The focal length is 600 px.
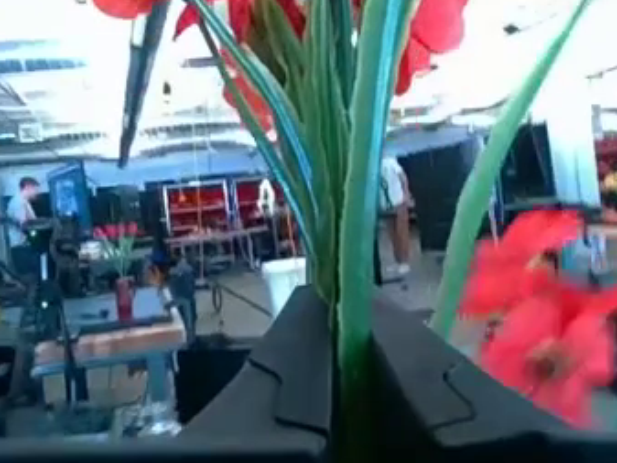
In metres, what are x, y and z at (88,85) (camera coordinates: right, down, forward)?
(-1.758, -1.172, 4.627)

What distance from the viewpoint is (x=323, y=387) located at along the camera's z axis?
6.9cm

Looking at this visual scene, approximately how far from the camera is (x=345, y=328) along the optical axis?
0.09m

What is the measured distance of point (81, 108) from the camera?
460.4cm

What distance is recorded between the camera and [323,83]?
10.9 cm

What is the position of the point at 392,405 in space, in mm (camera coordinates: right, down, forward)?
(10, 20, 71)

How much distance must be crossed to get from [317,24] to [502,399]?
0.07 m

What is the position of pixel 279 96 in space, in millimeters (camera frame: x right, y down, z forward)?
(-6, -26, 115)

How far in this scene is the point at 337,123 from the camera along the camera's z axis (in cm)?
10.9

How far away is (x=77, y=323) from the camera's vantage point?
2.10 metres

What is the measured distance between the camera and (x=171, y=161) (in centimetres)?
475.9

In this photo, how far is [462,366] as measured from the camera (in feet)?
0.24

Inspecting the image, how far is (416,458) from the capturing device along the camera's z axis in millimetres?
65
